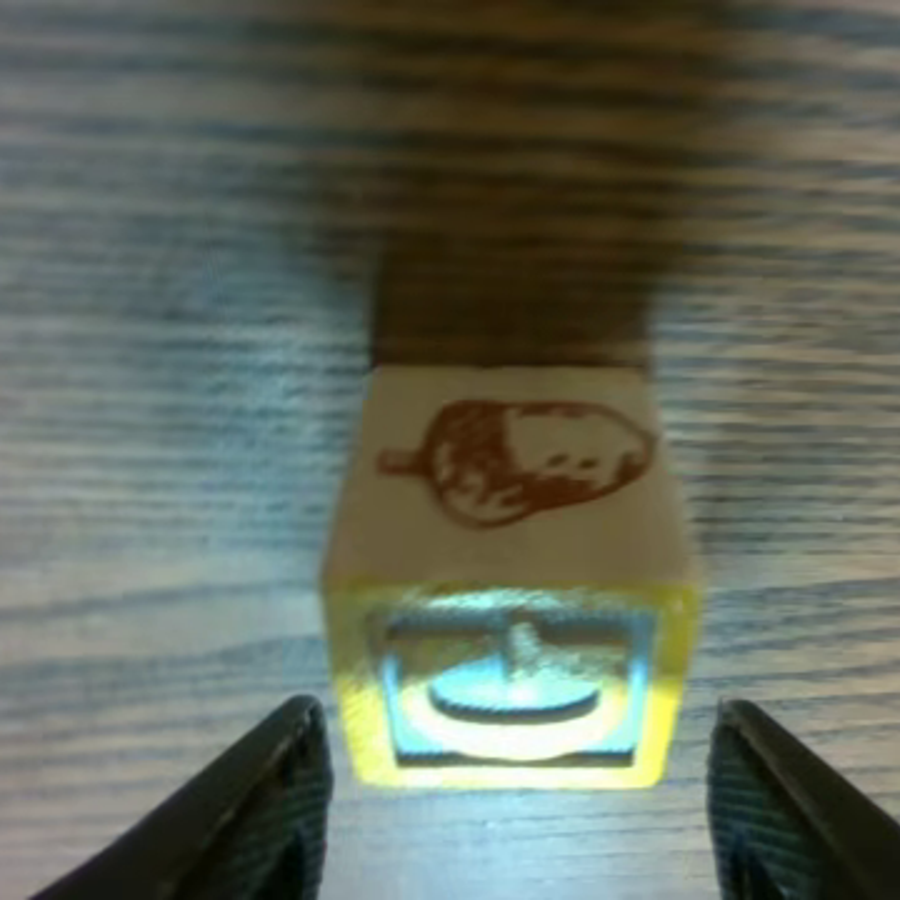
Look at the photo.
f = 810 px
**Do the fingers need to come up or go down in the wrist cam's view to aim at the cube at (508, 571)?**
Up.

